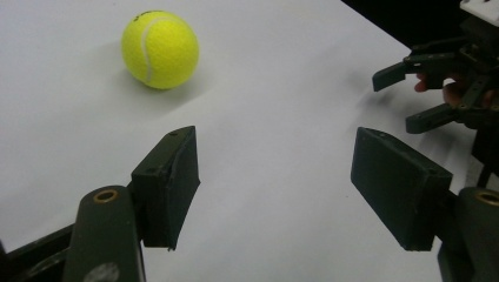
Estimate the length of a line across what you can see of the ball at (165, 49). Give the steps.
True size ≈ 6.4 cm
Edges: (121, 49), (199, 49)
Size in the image = 199 − 121 = 78 px
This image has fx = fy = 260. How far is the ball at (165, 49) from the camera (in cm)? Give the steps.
Distance from the camera = focal length × true size / size in the image = 260 × 6.4 / 78 = 21.3 cm
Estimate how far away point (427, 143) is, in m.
0.327
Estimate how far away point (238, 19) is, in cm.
35.1
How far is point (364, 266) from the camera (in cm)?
21.6
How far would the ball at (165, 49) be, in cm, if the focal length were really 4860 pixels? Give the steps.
Distance from the camera = focal length × true size / size in the image = 4860 × 6.4 / 78 = 398.8 cm
